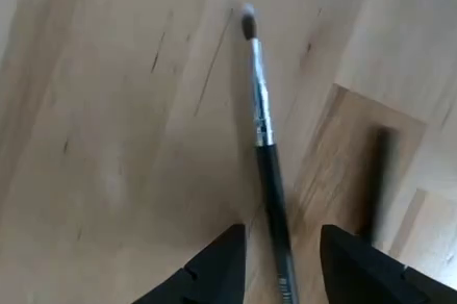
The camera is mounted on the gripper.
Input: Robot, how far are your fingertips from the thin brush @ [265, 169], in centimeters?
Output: 2.4 cm
